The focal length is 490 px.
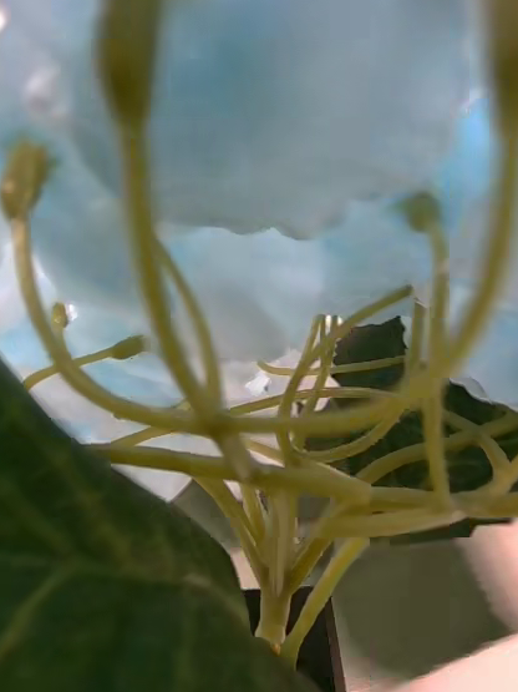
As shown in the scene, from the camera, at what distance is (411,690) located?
228mm

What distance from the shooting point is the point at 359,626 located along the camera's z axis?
244 millimetres

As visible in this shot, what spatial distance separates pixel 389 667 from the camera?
0.769 ft

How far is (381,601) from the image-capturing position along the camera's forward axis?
0.24 meters

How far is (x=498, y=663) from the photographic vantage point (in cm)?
21.4

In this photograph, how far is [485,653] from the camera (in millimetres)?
217
